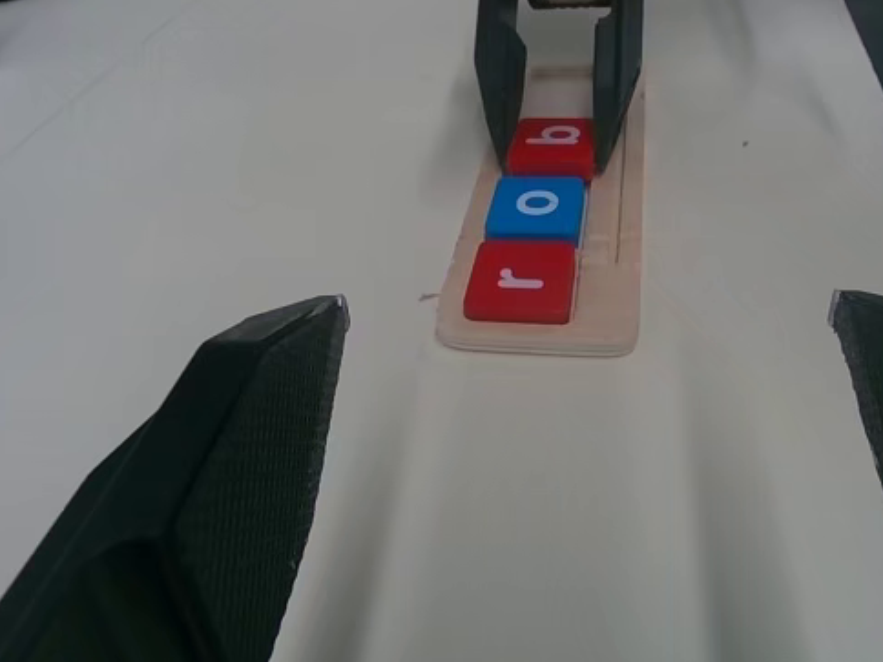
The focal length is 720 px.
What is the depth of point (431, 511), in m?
0.171
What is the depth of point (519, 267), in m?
0.220
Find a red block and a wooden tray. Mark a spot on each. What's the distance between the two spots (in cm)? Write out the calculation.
Red block: pixel (520, 279), depth ≈ 21.6 cm
Wooden tray: pixel (606, 320), depth ≈ 20.7 cm
Difference across the image ≈ 2.7 cm
Depth difference = 21.6 − 20.7 = 0.9 cm
Distance = √(difference across the image² + depth difference²) = √(2.7² + 0.9²) = 2.8 cm
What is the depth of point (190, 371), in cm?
7.4
